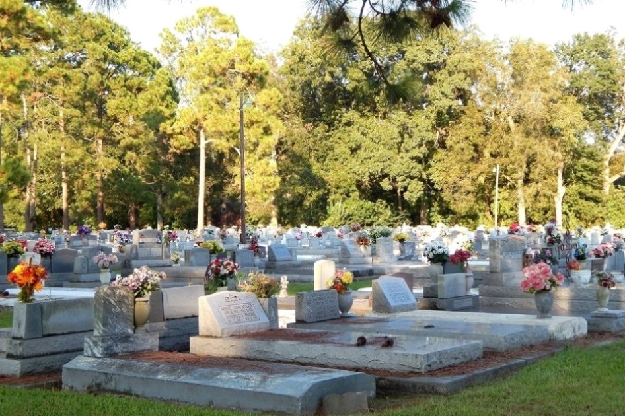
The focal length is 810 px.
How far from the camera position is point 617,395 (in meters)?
7.19

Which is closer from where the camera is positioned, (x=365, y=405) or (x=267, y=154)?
(x=365, y=405)

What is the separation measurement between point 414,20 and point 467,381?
405cm

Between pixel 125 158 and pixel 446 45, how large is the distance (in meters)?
20.5

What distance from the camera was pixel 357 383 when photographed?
24.6 ft

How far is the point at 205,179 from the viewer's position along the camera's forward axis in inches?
1954

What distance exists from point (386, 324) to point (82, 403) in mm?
4981

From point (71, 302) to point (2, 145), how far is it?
41686 millimetres

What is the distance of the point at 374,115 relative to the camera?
49.7m

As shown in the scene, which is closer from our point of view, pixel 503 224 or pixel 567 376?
pixel 567 376

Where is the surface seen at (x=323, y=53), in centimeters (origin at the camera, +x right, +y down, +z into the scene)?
(13, -184, 965)

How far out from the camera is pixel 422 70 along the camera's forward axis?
160ft

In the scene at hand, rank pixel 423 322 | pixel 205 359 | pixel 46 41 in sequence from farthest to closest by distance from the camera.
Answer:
pixel 46 41 → pixel 423 322 → pixel 205 359

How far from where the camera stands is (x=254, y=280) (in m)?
11.1

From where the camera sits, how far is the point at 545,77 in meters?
45.8

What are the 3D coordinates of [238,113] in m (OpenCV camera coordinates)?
(-4.05, -5.13, 44.09)

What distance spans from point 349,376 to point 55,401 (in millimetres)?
2780

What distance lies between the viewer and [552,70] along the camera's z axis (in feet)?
154

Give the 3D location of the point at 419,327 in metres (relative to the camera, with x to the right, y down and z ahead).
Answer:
(1.45, 1.63, 11.04)

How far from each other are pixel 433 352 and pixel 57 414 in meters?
3.84

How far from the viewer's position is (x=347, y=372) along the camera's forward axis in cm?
771

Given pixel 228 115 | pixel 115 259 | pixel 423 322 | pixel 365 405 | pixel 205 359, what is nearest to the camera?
pixel 365 405

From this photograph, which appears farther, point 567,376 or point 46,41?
point 46,41
